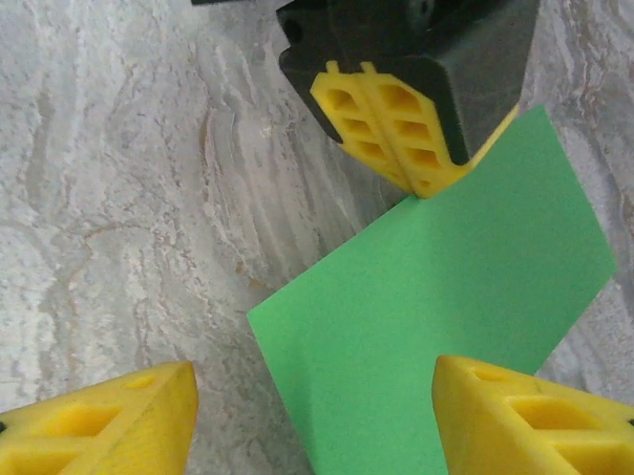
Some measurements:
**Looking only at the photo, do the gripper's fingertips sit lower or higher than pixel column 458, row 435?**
higher

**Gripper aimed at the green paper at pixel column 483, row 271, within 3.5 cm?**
no

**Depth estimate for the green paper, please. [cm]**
15.7 cm

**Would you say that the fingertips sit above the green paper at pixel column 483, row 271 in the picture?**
no

